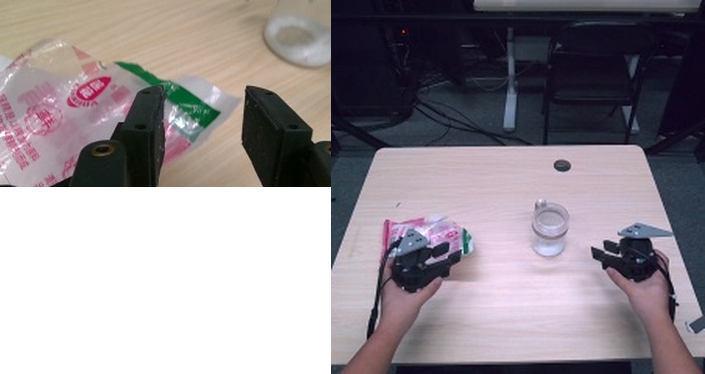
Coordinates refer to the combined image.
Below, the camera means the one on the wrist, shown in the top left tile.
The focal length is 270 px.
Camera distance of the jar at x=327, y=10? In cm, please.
22.0 centimeters
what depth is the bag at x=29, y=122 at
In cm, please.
15.6 centimeters
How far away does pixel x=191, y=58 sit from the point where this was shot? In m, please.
0.256 meters
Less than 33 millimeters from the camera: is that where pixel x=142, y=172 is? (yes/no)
no
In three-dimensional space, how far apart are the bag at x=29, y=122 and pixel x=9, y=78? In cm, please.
3.1 centimeters
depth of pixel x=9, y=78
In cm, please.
16.5 centimeters
